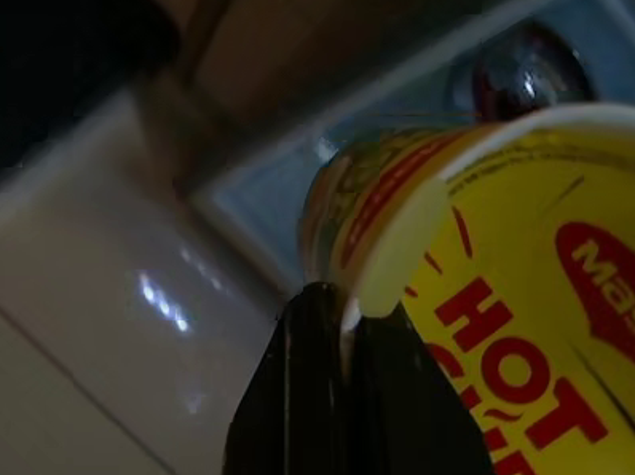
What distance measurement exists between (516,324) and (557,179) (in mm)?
33

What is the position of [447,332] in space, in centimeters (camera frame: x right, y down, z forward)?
(2.6, 1.9, 13.3)

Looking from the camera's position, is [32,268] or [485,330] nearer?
[485,330]

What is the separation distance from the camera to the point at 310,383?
80 mm

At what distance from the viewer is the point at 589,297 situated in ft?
0.417

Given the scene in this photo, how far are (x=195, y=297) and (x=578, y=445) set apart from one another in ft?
2.009

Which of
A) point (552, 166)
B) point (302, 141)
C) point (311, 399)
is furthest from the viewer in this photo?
point (302, 141)

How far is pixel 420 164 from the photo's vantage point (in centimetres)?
9.2

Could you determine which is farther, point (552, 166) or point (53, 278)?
point (53, 278)

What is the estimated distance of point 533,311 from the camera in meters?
0.131

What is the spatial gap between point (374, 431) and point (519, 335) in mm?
66

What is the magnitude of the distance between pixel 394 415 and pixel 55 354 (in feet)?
2.112

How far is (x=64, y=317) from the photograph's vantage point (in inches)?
25.92

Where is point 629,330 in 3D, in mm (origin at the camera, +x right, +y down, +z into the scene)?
(58, 17, 125)

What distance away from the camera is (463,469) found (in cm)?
7.3

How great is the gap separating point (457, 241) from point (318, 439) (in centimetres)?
6.1

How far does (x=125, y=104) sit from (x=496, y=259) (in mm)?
670

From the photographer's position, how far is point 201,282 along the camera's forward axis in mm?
718

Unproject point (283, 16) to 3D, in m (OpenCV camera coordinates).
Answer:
(-0.043, -0.277, 0.791)

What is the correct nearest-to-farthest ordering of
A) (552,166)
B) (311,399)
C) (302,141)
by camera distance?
(311,399)
(552,166)
(302,141)

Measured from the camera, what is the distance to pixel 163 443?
68.0cm

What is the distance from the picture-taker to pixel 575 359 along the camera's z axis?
131 mm

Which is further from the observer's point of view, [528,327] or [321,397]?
[528,327]
